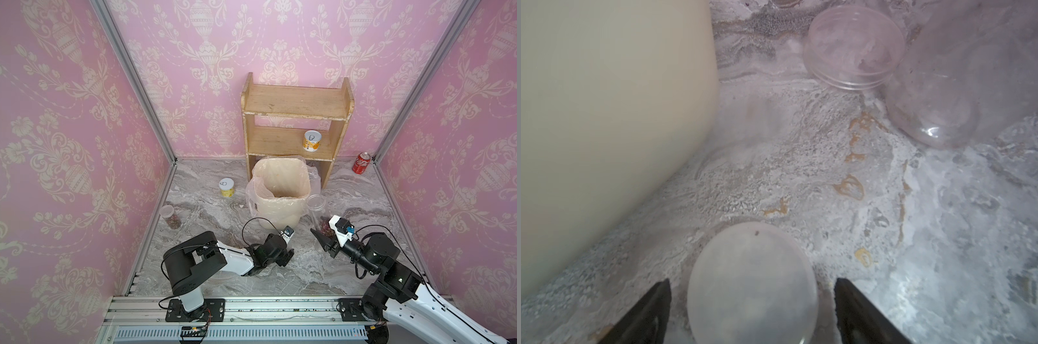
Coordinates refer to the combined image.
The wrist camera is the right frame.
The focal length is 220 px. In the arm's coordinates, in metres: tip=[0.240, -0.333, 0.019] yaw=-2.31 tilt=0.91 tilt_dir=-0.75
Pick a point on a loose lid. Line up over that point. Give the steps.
Loose lid: at (752, 292)
Going straight down, the gripper lands at: (753, 289)
Gap right in the picture ≈ 0.000 m
Gap up in the picture ≈ -0.001 m
Picture right, in the arm's axes = (cos(yaw), sin(yaw)) = (cos(-2.31), sin(-2.31)) = (-0.674, -0.739)
Picture up, in the arm's axes = (-sin(yaw), cos(yaw)) = (0.739, -0.674)
Move = gap right × picture right + gap up × picture up = 0.000 × (-0.674, -0.739) + (-0.001) × (0.739, -0.674) = (-0.001, 0.001) m
Target = tip + move = (0.240, -0.333) + (-0.001, 0.001) = (0.239, -0.332) m
Length of the move = √((-0.001)² + 0.001²) = 0.001 m
Lined up before moving (within 0.02 m)? 0.001 < 0.02, so yes
